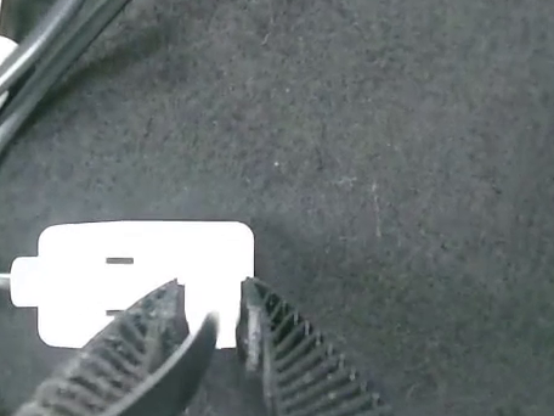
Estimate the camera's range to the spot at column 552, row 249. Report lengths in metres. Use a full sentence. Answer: The spot at column 552, row 249 sits 0.146 metres from the camera.
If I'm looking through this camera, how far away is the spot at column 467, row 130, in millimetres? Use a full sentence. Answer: The depth of the spot at column 467, row 130 is 142 millimetres.
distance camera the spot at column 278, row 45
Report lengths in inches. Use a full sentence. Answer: Looking through the camera, the spot at column 278, row 45 is about 5.3 inches away.
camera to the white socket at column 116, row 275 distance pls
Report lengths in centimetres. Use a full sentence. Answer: The white socket at column 116, row 275 appears at a camera distance of 11.8 centimetres.
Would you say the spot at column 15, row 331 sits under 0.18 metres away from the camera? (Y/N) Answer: Y.
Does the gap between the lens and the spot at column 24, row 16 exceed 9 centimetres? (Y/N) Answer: Y.
